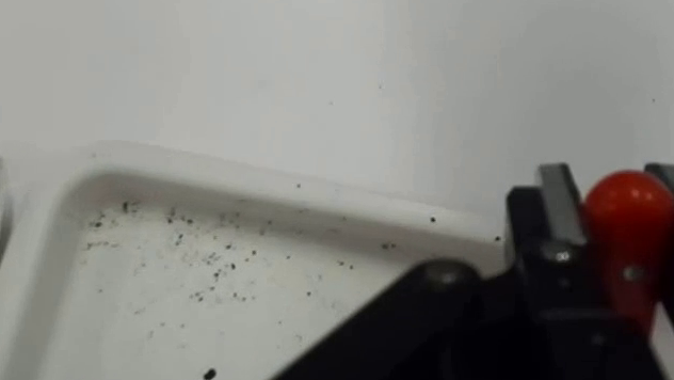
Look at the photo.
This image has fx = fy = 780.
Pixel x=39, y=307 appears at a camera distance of 30.5 centimeters.
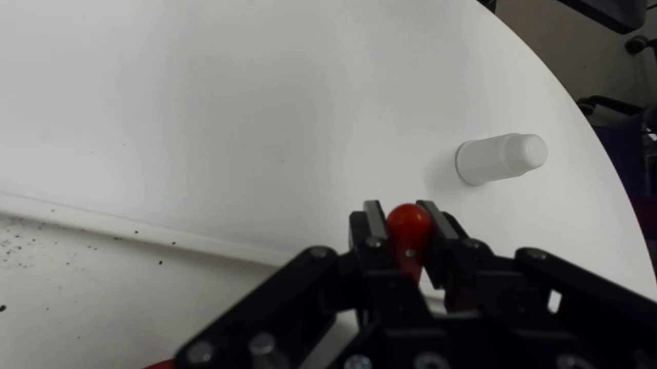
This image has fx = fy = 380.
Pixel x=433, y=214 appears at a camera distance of 15.3 centimeters.
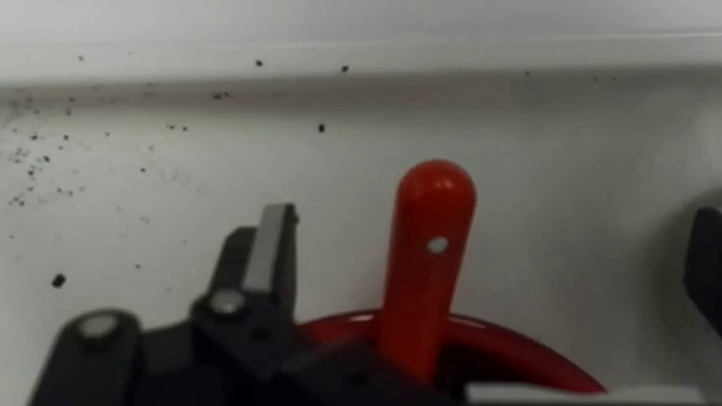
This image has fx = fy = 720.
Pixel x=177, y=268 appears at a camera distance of 23.9 centimeters.
